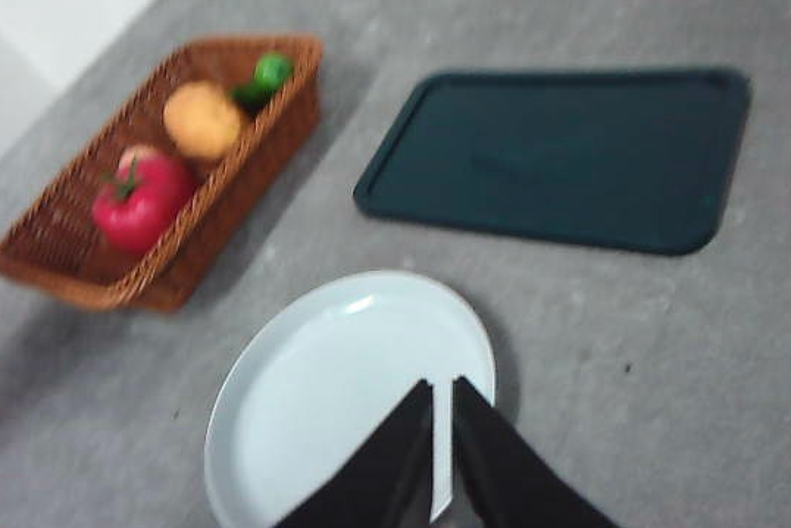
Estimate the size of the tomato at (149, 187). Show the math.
Actual size ≈ 7.9 cm
Edges: (113, 244), (169, 157)
Apparent size = √((169 − 113)² + (244 − 157)²) = 103 px
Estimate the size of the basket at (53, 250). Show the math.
Actual size ≈ 28.7 cm
Edges: (65, 301), (304, 35)
Apparent size = √((304 − 65)² + (301 − 35)²) = 358 px
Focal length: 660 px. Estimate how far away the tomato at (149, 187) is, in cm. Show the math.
Distance from the camera = focal length × actual size ÷ apparent size = 660 × 7.9 ÷ 103 = 50.6 cm
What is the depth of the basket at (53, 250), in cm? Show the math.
Distance from the camera = focal length × actual size ÷ apparent size = 660 × 28.7 ÷ 358 = 52.9 cm
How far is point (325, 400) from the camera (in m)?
0.414
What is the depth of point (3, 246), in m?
0.547
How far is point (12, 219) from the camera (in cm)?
69.3
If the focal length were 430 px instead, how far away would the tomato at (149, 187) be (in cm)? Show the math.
Distance from the camera = focal length × actual size ÷ apparent size = 430 × 7.9 ÷ 103 = 33.0 cm
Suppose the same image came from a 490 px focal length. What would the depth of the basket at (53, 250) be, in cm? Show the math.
Distance from the camera = focal length × actual size ÷ apparent size = 490 × 28.7 ÷ 358 = 39.3 cm
